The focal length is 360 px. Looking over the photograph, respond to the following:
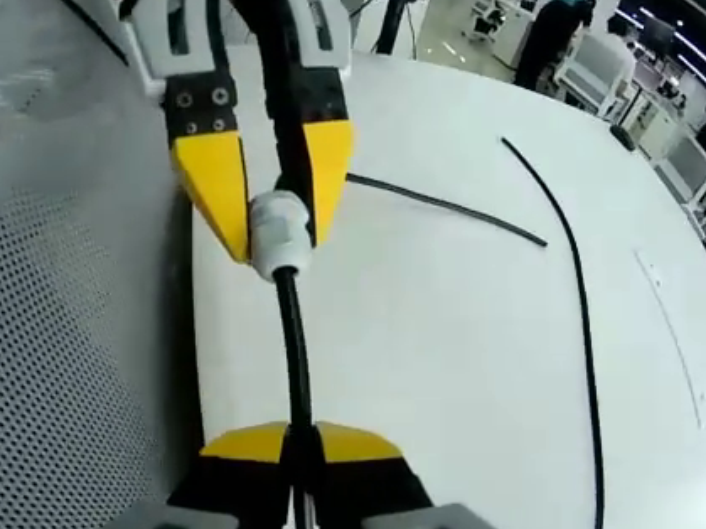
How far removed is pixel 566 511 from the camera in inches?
7.29

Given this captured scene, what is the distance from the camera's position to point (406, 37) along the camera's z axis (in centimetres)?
177.9

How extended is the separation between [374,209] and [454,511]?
0.26 metres

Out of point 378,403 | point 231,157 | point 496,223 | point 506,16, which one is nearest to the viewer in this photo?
point 231,157

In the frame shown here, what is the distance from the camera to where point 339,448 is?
0.09 meters

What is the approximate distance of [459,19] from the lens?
3.98 m

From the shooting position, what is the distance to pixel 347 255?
26.6 centimetres

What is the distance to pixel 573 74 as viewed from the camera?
2.12 meters

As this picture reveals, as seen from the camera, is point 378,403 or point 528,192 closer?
point 378,403

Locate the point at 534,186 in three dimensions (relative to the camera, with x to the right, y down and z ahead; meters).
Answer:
(0.238, -0.100, 0.411)

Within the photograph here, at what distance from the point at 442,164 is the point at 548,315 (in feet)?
0.64

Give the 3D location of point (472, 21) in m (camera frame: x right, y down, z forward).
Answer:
(1.704, -3.201, 3.733)

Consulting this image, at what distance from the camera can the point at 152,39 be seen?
3.26 inches

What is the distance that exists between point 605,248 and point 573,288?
0.441 ft

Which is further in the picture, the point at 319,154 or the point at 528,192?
the point at 528,192

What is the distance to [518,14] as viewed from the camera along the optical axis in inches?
117.87

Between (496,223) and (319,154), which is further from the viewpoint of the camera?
(496,223)

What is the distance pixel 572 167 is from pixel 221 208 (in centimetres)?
57.9

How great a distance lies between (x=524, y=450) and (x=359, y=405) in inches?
5.16

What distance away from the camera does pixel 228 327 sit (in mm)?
208

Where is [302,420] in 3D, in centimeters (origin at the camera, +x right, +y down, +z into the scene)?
(-1.5, 5.1, 10.7)

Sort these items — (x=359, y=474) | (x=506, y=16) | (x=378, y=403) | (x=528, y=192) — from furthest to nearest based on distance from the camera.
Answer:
(x=506, y=16) → (x=528, y=192) → (x=378, y=403) → (x=359, y=474)

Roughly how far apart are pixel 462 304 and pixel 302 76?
0.685ft
